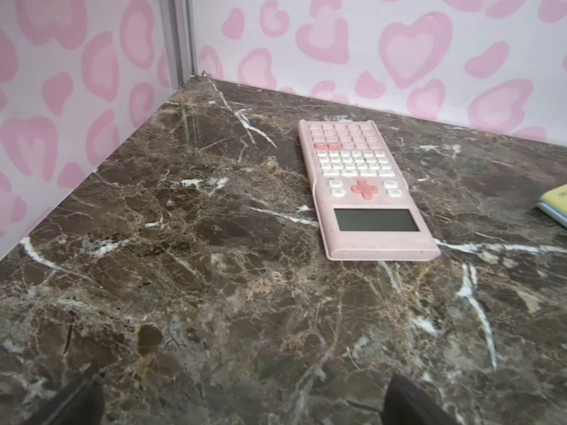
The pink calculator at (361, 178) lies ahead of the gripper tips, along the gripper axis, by 19 centimeters.
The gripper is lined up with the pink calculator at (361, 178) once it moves 10 centimeters right and 0 centimeters up.
